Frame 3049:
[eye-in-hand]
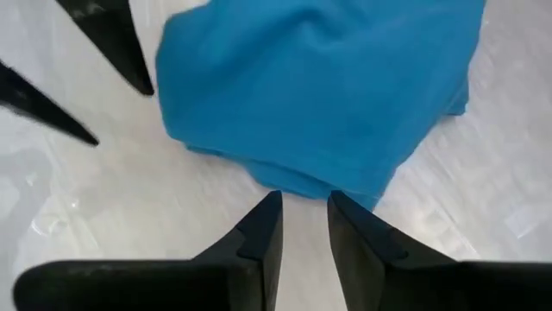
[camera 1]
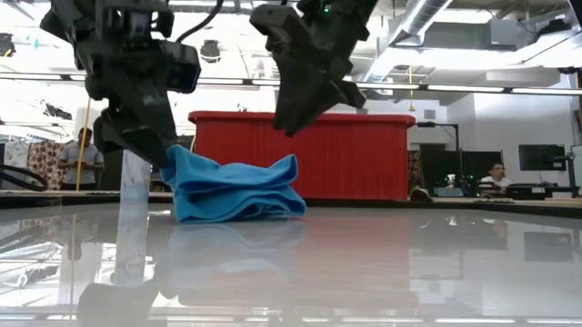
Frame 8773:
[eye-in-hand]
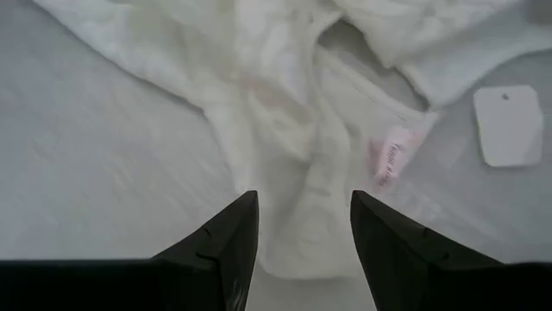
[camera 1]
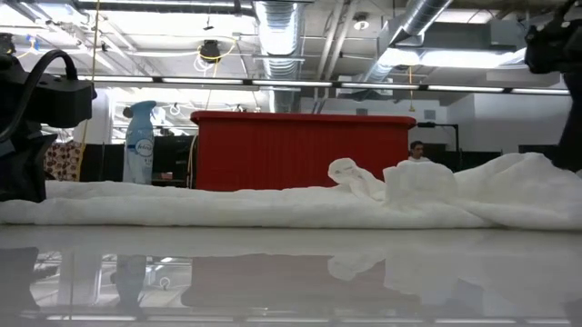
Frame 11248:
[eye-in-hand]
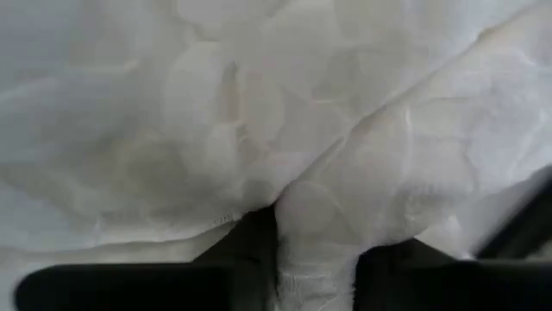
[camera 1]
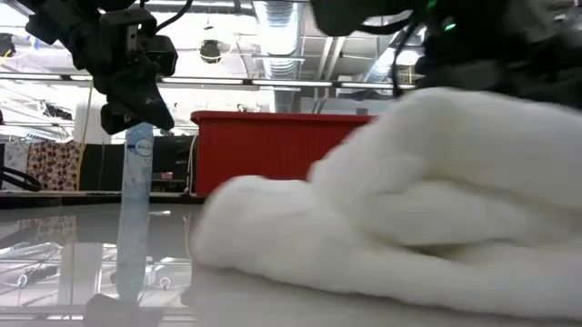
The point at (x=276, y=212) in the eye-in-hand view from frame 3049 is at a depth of 85 mm.
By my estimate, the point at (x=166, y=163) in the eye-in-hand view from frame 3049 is 237 mm from the camera.
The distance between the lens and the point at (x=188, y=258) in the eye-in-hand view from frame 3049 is 225 mm.
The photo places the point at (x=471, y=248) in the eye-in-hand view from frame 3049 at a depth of 187 mm.
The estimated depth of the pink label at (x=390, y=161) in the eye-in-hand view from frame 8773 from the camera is 168 mm.
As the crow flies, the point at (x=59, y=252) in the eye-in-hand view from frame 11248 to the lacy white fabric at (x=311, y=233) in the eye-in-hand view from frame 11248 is 88 mm.
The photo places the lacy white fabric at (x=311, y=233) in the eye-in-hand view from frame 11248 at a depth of 90 mm.
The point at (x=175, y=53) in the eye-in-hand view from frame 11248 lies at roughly 84 mm from the camera.
